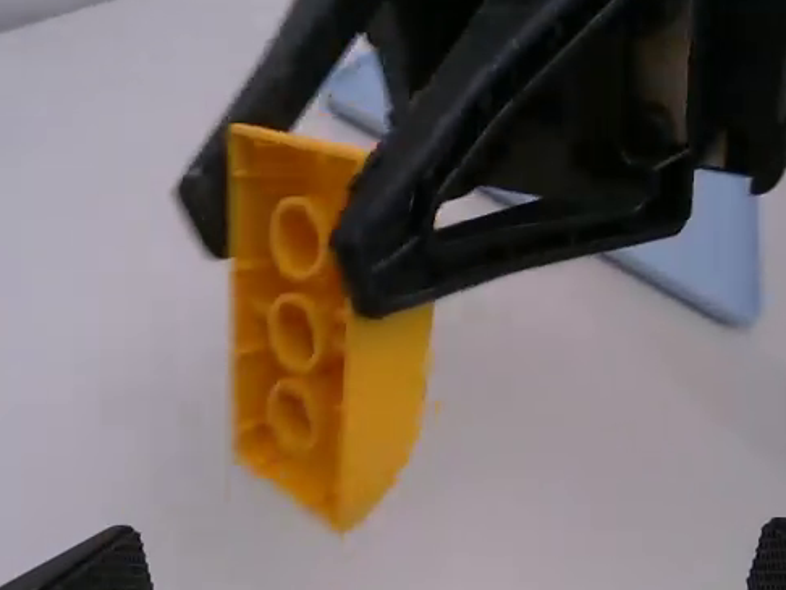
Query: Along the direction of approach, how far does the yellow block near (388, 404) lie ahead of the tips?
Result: Around 0.4 inches
